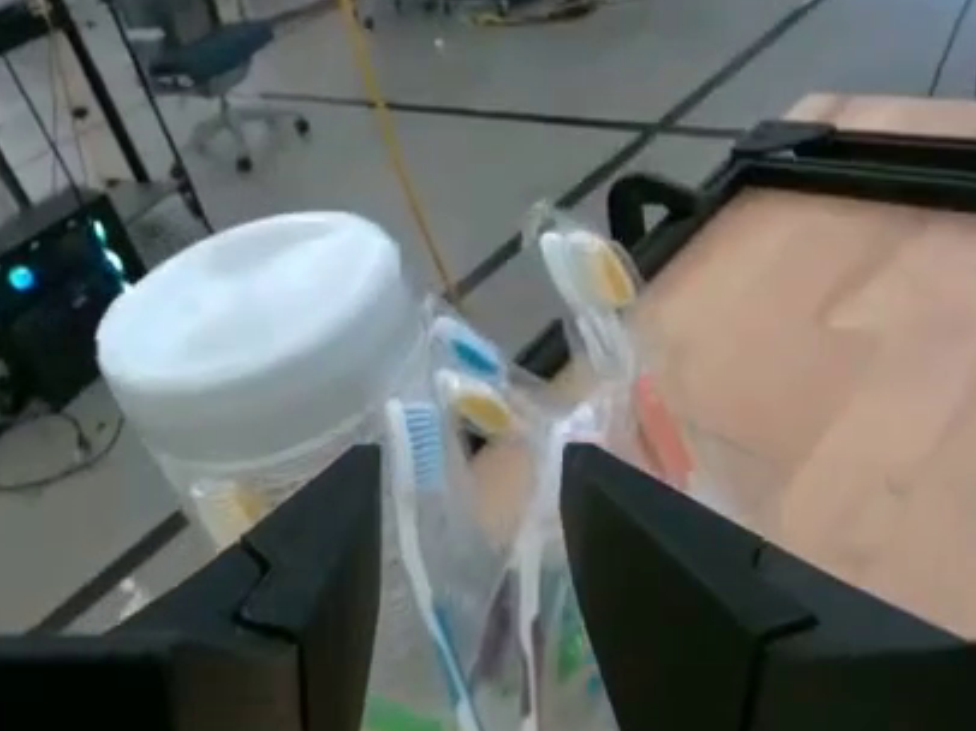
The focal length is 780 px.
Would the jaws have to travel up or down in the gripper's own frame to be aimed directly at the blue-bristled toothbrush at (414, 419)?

down

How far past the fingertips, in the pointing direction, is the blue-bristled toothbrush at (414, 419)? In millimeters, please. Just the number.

112

